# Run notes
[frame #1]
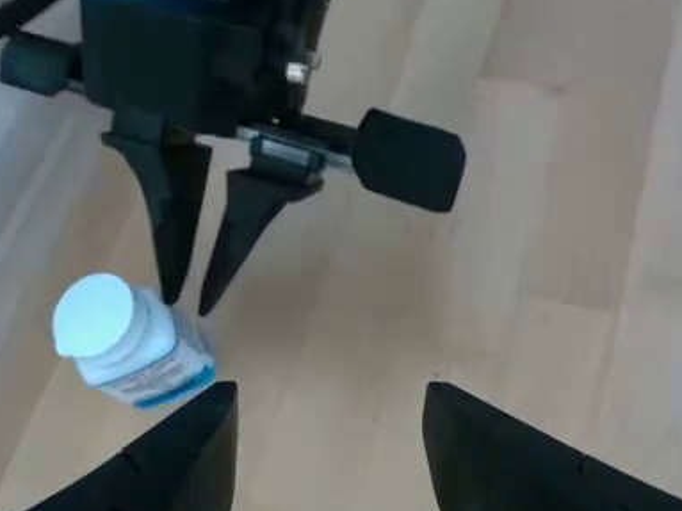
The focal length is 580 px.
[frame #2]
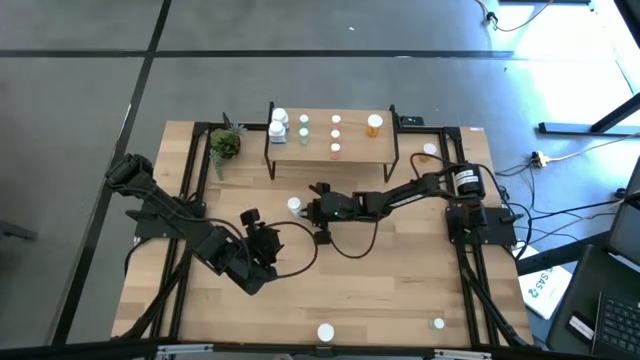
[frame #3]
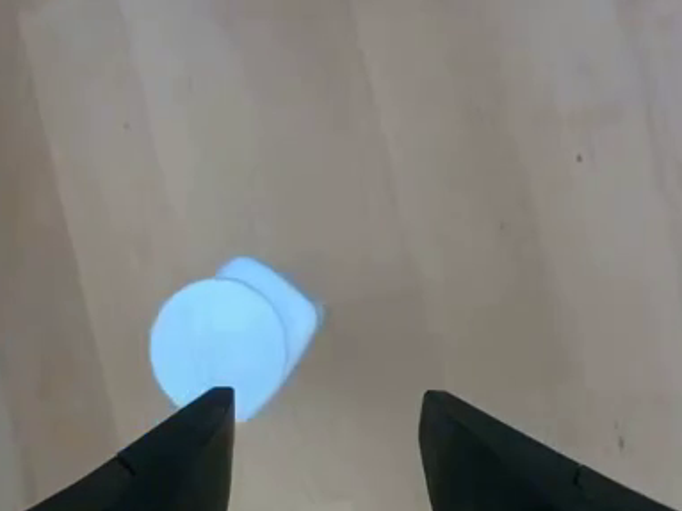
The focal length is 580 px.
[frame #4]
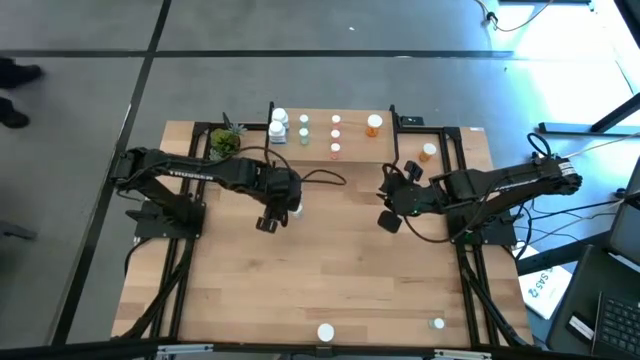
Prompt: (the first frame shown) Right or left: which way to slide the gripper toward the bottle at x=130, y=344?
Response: Relative to the gripper, the bottle at x=130, y=344 is on the left.

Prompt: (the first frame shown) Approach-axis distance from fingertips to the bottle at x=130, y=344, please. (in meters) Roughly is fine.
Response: The remaining forward travel before the fingers are even with the bottle at x=130, y=344 is 0.13 m.

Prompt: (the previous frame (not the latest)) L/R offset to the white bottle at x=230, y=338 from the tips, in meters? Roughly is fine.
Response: The horizontal offset in the image from the tool tip to the white bottle at x=230, y=338 is 0.02 m left.

